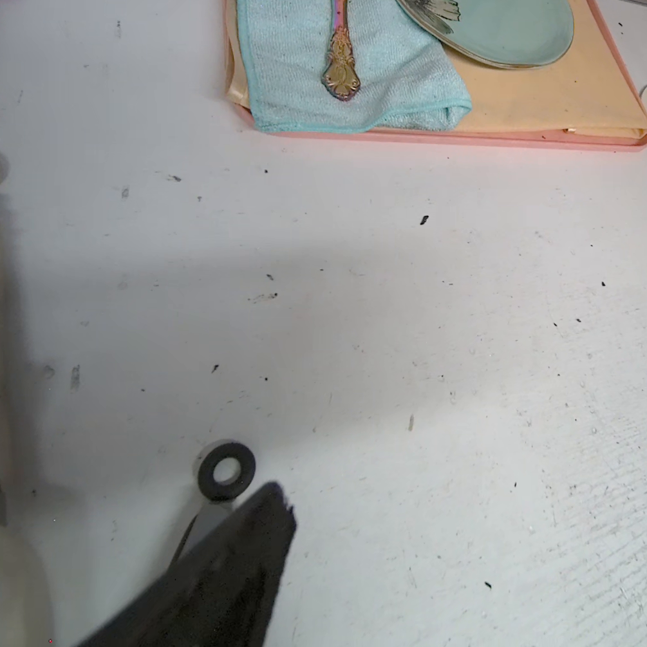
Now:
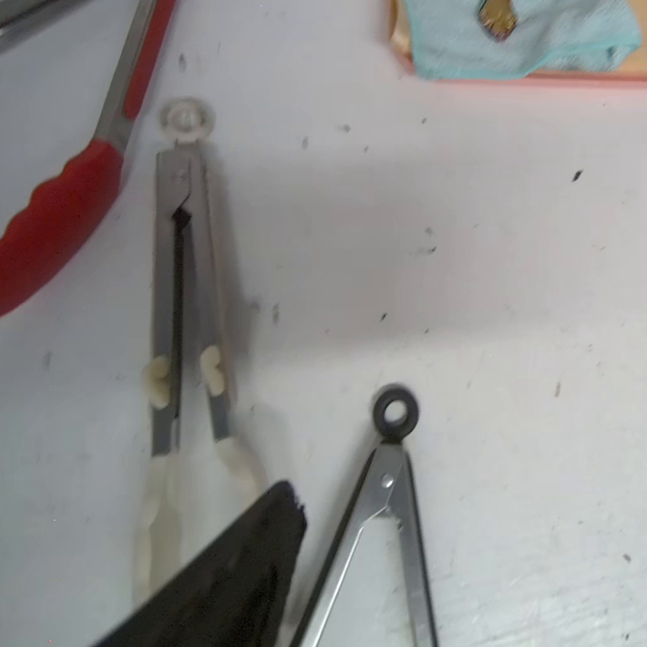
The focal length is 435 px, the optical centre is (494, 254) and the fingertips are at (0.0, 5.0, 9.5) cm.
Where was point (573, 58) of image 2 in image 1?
[413, 117]
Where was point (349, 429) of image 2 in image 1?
[167, 498]
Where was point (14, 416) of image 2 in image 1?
out of view
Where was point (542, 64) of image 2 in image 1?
[383, 120]
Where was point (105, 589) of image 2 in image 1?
out of view
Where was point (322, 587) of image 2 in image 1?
out of view
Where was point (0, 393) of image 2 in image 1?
out of view
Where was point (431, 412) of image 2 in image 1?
[270, 464]
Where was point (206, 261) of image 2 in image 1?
out of view
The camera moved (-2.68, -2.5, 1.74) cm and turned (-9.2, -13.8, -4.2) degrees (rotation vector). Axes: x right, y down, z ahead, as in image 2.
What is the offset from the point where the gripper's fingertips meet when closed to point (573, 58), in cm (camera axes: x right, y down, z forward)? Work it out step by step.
Same point in image 1: (413, 117)
Lens distortion: small
Without the rotation = (413, 117) rotated by (9.2, 13.8, 4.2) degrees = (530, 36)
Parallax in x = 530 - 573 = -43 px
Pixels from centre = 530 - 494 = 36 px
Depth = (focal length * move right - pixels from centre * move ahead) / parallax = (435 * (-2.68) - 36 * 1.74) / (-43) = (-1165.8 - 62.64) / (-43) = -1228.44 / (-43) = 28.6 cm
Right of the camera: about 5.2 cm
Down from the camera: about -12.1 cm
From the fingertips = (right, down, depth) - fingertips = (5.2, -12.1, 28.6) - (0.0, 5.0, 9.5) = (5.2, -17.1, 19.1) cm
Between the fingers? no
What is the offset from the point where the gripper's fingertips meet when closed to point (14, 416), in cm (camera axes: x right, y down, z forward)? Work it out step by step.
Same point in image 1: out of view, so can't triangulate
Depth by eye: about 19.5 cm
Right of the camera: about -21.6 cm
Down from the camera: about 6.9 cm
From the fingertips = (right, down, depth) - fingertips = (-21.6, 6.9, 19.5) - (0.0, 5.0, 9.5) = (-21.6, 1.9, 10.0) cm
Between the fingers? no
